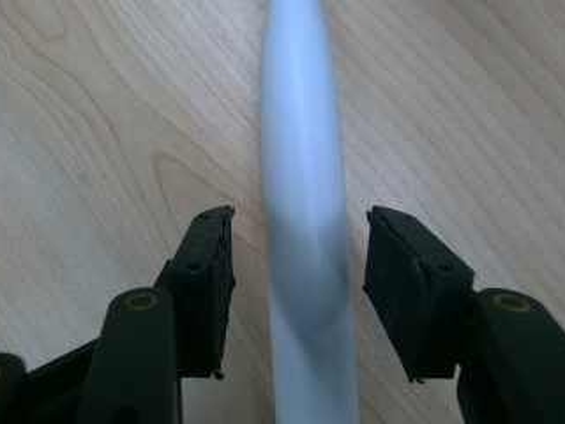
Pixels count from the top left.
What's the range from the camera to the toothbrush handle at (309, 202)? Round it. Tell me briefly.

Approximately 0.09 m.

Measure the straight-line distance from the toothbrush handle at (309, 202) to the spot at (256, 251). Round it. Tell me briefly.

Around 0.04 m, point to point.

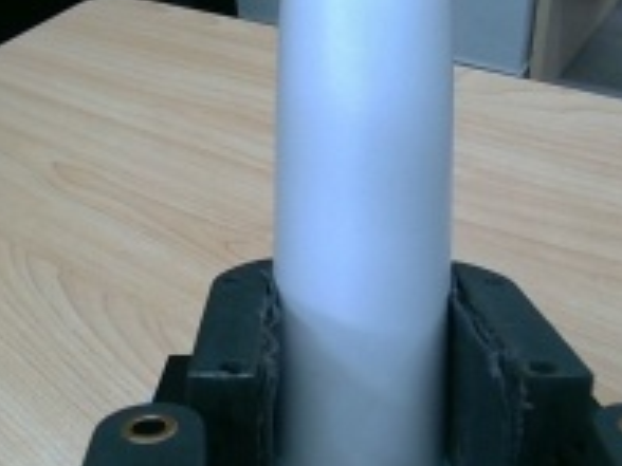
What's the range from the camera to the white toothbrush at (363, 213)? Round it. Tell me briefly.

Approximately 0.09 m.

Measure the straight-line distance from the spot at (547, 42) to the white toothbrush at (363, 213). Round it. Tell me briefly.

Around 1.42 m, point to point.

